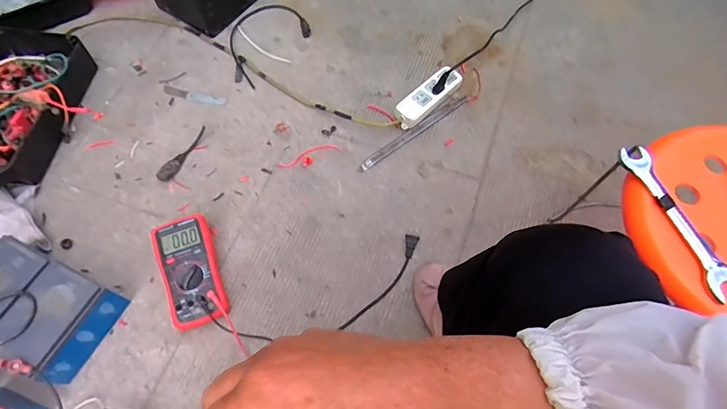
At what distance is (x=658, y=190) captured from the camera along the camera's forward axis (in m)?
0.51

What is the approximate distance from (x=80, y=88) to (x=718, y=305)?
1.14 meters

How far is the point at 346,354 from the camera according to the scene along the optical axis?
21.1 centimetres

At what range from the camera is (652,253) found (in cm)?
50.8

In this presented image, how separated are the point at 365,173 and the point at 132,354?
1.676 feet

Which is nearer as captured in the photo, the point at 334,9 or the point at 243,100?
the point at 243,100

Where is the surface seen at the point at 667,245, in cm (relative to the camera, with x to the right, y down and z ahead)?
(34.8, 4.8, 49.5)

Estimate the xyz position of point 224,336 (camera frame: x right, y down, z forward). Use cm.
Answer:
(-23.1, 21.9, 71.6)

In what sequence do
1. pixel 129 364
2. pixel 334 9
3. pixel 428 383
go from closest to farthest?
pixel 428 383 → pixel 129 364 → pixel 334 9

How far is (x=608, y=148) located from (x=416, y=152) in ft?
1.20

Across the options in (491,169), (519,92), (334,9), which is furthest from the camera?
(334,9)

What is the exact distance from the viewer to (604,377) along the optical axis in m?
0.20

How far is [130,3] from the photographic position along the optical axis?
1.04 m

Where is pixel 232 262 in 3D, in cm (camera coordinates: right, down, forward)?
(-23.4, 10.4, 77.1)

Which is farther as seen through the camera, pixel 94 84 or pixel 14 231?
pixel 94 84

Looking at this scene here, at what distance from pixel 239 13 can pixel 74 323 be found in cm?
75.3

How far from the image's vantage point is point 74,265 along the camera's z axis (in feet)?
2.52

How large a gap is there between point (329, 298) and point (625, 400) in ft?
1.92

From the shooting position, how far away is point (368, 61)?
0.98 m

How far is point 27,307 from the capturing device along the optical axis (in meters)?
0.64

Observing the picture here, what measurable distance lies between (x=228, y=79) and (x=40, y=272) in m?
0.51

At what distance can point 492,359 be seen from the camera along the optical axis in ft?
0.68

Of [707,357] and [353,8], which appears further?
[353,8]
